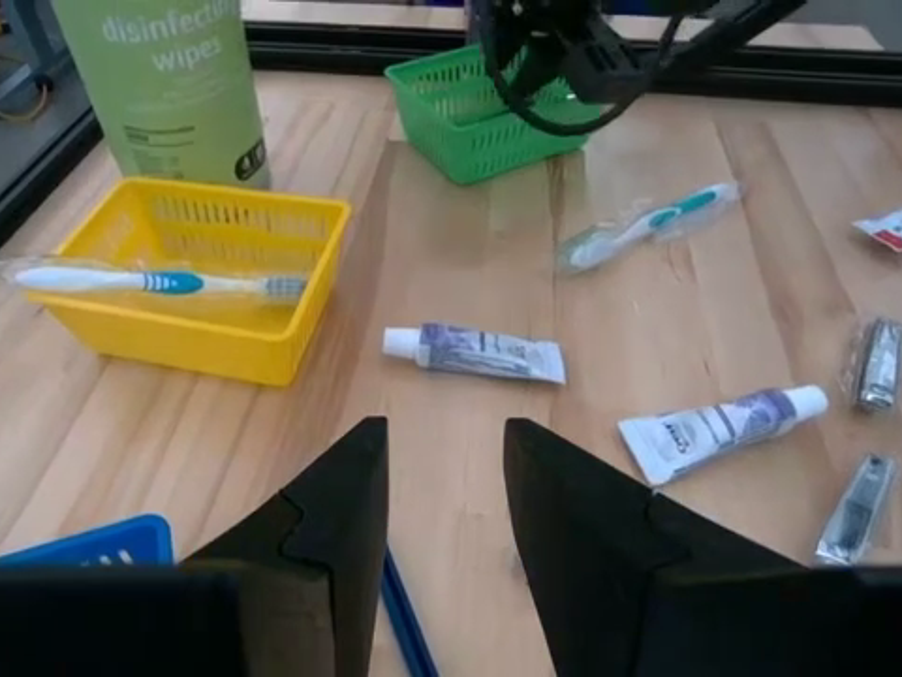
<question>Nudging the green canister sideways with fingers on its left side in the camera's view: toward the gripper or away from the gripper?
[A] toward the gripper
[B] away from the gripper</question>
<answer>[A] toward the gripper</answer>
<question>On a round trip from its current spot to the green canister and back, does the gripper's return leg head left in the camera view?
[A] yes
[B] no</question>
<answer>[B] no</answer>
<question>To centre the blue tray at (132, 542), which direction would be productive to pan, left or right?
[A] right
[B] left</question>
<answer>[B] left</answer>
